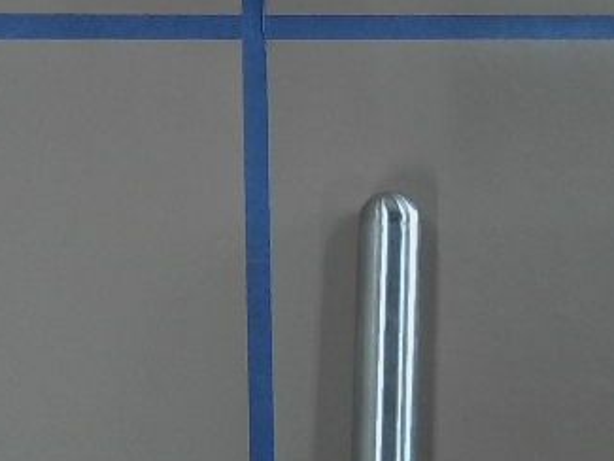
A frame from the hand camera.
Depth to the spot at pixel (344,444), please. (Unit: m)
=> 0.354 meters.
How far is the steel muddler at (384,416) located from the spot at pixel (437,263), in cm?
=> 6.5 centimeters.
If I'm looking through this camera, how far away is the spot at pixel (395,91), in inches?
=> 14.0 inches.
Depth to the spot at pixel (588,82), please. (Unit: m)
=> 0.368 meters.
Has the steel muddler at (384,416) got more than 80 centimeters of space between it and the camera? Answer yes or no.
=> No.
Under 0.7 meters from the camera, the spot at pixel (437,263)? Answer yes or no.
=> Yes.
